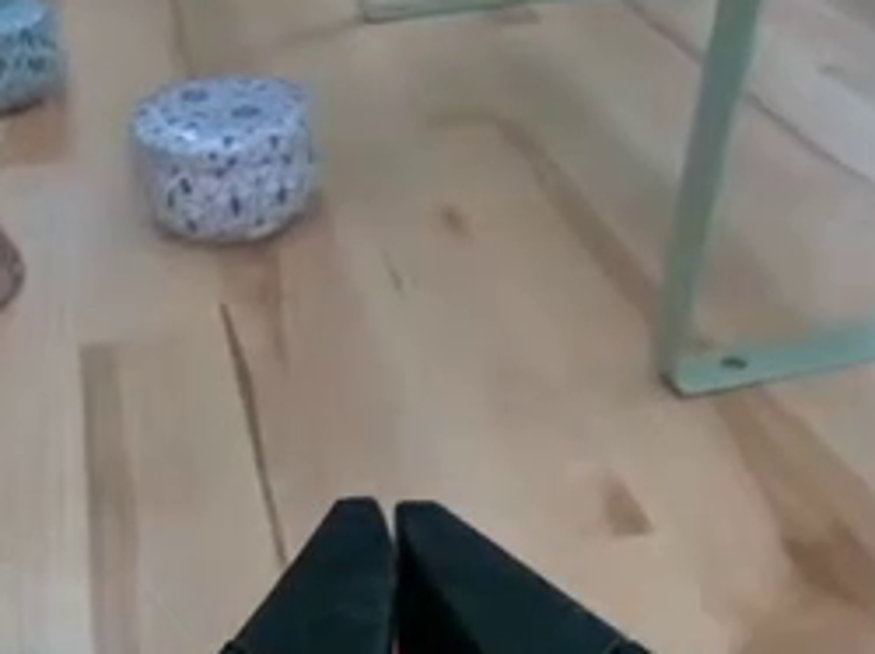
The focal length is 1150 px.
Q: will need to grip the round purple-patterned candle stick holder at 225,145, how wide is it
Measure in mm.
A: Approximately 58 millimeters.
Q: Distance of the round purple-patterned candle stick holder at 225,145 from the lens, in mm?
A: Approximately 359 millimeters.
